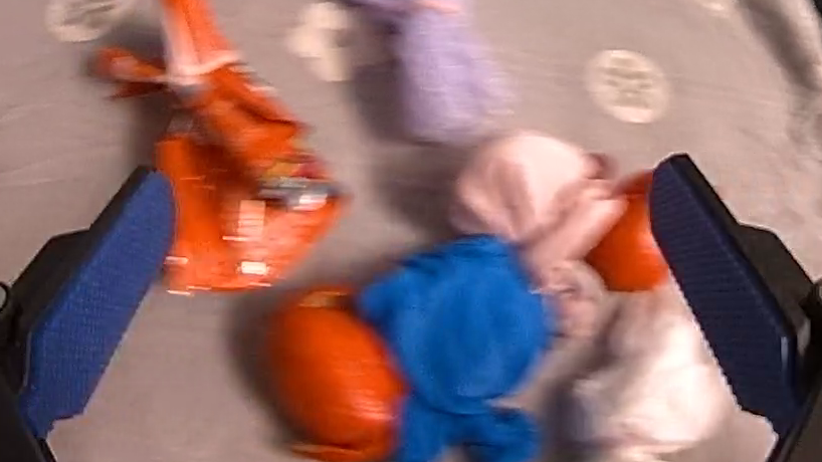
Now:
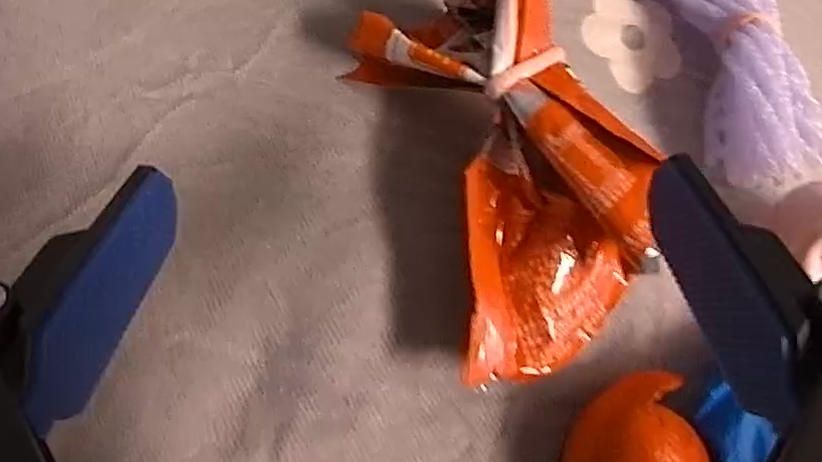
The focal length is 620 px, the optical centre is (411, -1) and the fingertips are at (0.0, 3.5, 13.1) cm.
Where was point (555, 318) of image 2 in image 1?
[249, 248]
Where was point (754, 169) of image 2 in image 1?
[422, 125]
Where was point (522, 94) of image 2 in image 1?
[192, 88]
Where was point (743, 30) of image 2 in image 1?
[407, 15]
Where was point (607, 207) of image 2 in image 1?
[238, 158]
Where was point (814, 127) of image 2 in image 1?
[488, 83]
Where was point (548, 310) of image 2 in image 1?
[241, 242]
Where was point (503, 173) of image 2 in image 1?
[197, 145]
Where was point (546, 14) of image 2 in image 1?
[212, 29]
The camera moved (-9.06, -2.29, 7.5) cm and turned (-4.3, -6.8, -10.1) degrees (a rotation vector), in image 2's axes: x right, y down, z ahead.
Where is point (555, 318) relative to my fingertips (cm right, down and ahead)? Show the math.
Match in image 1: (249, 248)
Lens distortion: too large to triangulate
Depth ≈ 14.3 cm
Right of the camera ≈ 3.7 cm
Down from the camera ≈ 8.3 cm
Offset = (right, down, depth) - fingertips = (3.7, 8.3, 14.3) - (0.0, 3.5, 13.1) = (3.7, 4.8, 1.2) cm
Would the fingertips close on that exact spot? no
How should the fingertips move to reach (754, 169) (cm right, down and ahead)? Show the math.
Match in image 1: (422, 125)
Lens distortion: too large to triangulate
Depth ≈ 18.9 cm
Right of the camera ≈ 12.1 cm
Down from the camera ≈ 6.0 cm
Offset = (right, down, depth) - fingertips = (12.1, 6.0, 18.9) - (0.0, 3.5, 13.1) = (12.1, 2.5, 5.8) cm
Would the fingertips close on that exact spot? no
